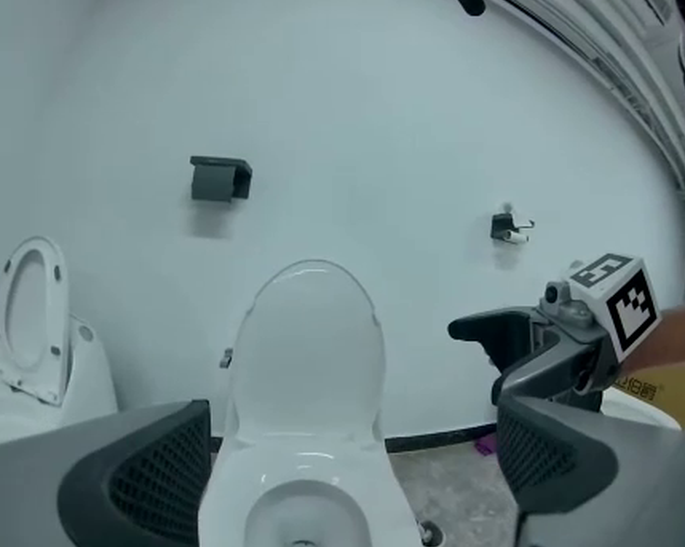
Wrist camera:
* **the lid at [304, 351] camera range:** 21.0 in.
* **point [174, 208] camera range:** 29.1 in.
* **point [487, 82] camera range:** 34.8 in.
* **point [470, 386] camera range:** 37.3 in.
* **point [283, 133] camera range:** 30.6 in.
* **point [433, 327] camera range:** 35.4 in.
